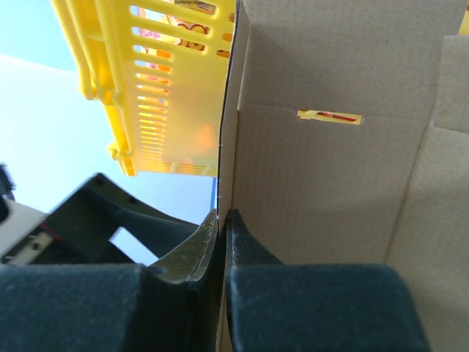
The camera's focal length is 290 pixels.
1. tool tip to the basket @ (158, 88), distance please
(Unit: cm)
13
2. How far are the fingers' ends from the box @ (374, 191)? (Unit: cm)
8
